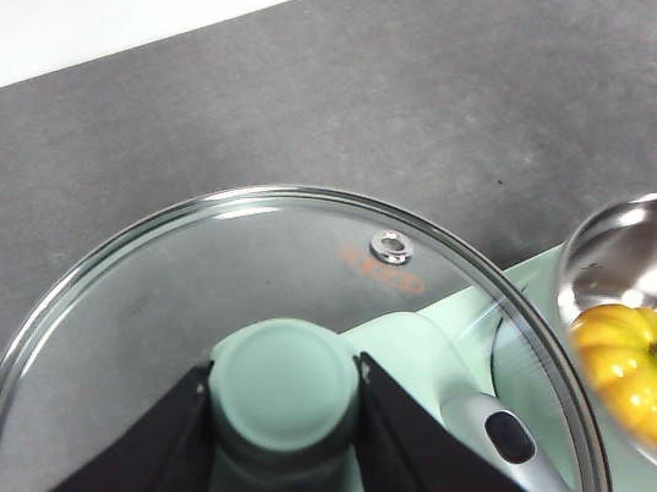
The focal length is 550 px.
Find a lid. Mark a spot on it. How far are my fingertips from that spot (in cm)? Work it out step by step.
Where the fingertips would meet: at (288, 373), depth ≈ 12.3 cm
Lid: at (257, 275), depth ≈ 17.1 cm
Ahead = object depth - fingertip depth = 17.1 - 12.3 = 4.8 cm
Right of the fingertips ≈ -0.9 cm
Down from the fingertips ≈ -1.9 cm
Total distance = sqrt(ahead^2 + right^2 + down^2) = sqrt(4.8^2 + (-0.9)^2 + (-1.9)^2) = 5.2 cm
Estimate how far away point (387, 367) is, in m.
0.163
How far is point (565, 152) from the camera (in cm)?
50.2
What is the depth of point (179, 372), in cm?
15.9
